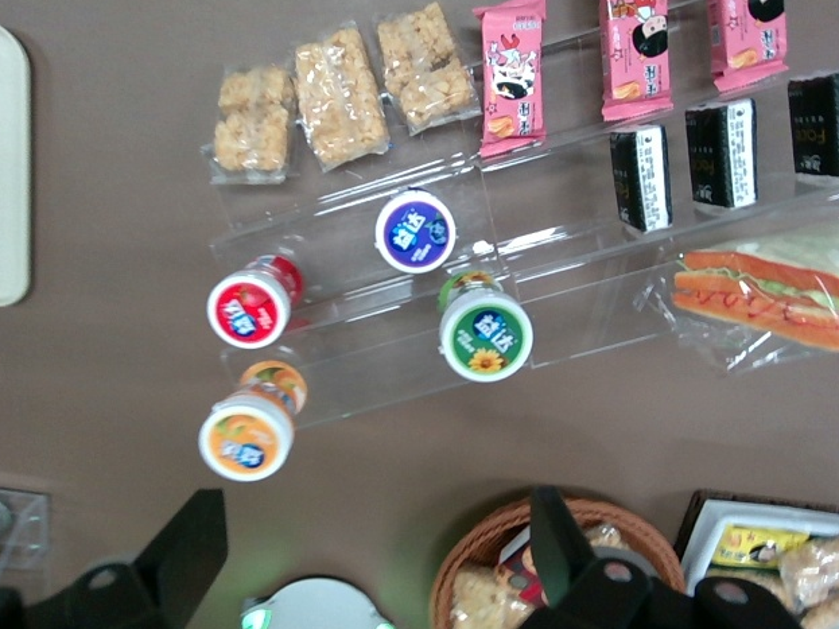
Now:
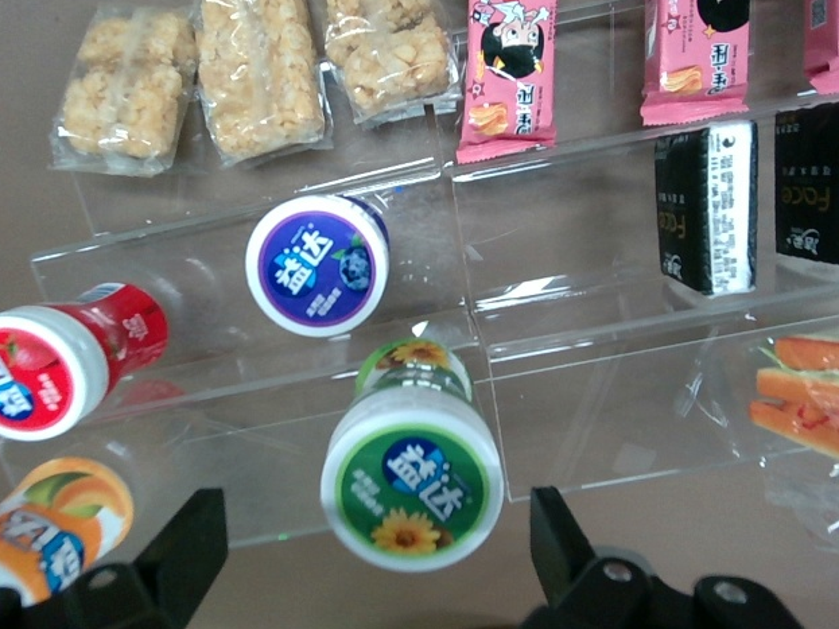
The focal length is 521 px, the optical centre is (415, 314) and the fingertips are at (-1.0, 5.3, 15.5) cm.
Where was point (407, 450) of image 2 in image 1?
[484, 317]
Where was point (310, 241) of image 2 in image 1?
[412, 218]
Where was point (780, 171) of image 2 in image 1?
[689, 149]
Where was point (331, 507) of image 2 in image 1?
[448, 351]
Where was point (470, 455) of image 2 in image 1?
[516, 318]
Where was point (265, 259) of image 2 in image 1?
[387, 230]
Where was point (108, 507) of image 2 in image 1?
[297, 386]
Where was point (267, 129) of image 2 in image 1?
[353, 145]
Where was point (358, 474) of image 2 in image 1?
[461, 332]
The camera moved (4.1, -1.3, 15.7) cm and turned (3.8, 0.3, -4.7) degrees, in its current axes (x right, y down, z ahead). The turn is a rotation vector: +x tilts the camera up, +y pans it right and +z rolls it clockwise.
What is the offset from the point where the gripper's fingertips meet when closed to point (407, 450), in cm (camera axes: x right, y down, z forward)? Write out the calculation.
Match in image 1: (484, 317)
Lens distortion: small
Without the rotation = (484, 317) rotated by (-3.8, -0.3, 4.7) degrees = (480, 357)
Shift in y = 357 − 450 = -93 px
Pixels from centre = 357 − 314 = 43 px
Depth = (focal length × move down − pixels from centre × move ahead) / shift = (521 × (-1.3) − 43 × 15.7) / (-93) = (-677.3 − 675.1) / (-93) = -1352.4 / (-93) = 14.5 cm
Right of the camera = (x − centre x) × depth / focal length = (407 − 415) × 14.5 / 521 = -0.2 cm
Down from the camera = (y − centre y) × depth / focal length = (450 − 314) × 14.5 / 521 = 3.8 cm
Offset = (right, down, depth) − fingertips = (-0.2, 3.8, 14.5) − (-1.0, 5.3, 15.5) = (0.8, -1.5, -1.0) cm
Between the fingers? maybe
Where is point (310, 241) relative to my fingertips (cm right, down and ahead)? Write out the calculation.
Match in image 1: (412, 218)
Lens distortion: small
Without the rotation = (412, 218) rotated by (-3.8, -0.3, 4.7) degrees = (416, 253)
Shift in x = 416 − 310 = 106 px
Pixels from centre = 416 − 415 = 1 px
Depth = (focal length × move right − pixels from centre × move ahead) / shift = (521 × 4.1 − 1 × 15.7) / 106 = (2136.1 − 15.7) / 106 = 2120.4 / 106 = 20.0 cm
Right of the camera = (x − centre x) × depth / focal length = (310 − 415) × 20.0 / 521 = -4.0 cm
Down from the camera = (y − centre y) × depth / focal length = (241 − 314) × 20.0 / 521 = -2.8 cm
Offset = (right, down, depth) − fingertips = (-4.0, -2.8, 20.0) − (-1.0, 5.3, 15.5) = (-3.0, -8.1, 4.5) cm
Between the fingers? no
